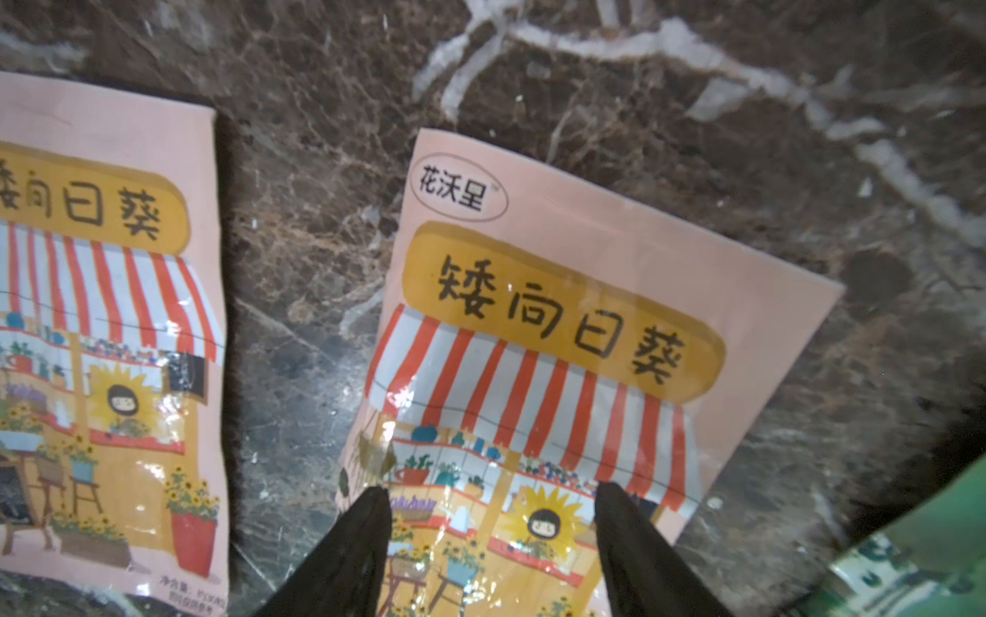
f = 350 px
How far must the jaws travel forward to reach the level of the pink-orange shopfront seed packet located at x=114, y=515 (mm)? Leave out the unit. 20
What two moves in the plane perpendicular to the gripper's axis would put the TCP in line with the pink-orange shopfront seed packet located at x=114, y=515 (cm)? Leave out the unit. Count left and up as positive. +14.4, -3.7
